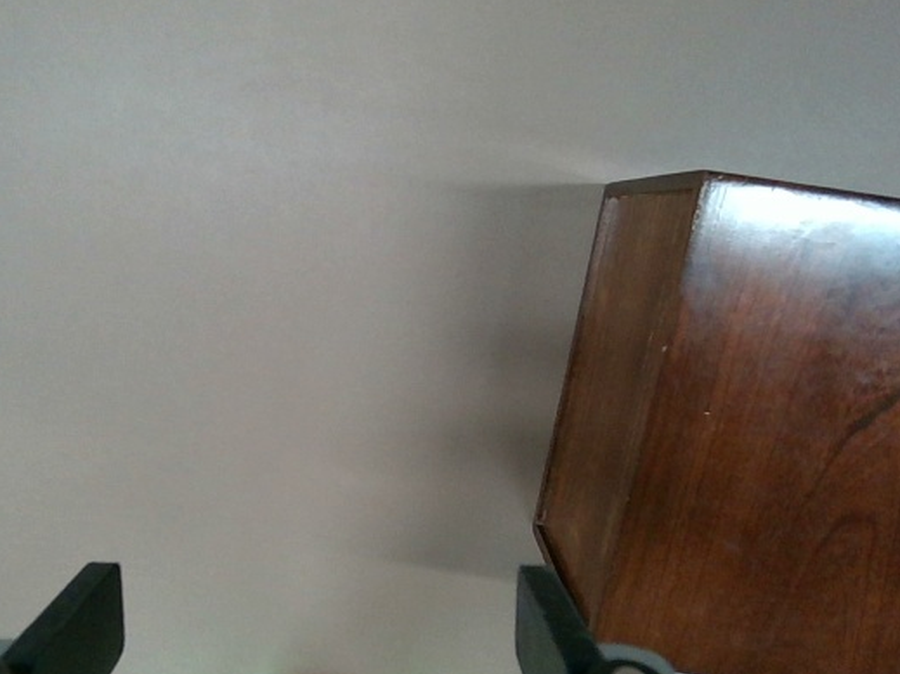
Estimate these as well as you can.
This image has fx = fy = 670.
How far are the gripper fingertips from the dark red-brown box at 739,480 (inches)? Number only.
15.1
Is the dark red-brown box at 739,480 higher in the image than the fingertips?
yes
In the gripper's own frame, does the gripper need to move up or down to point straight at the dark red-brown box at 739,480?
down
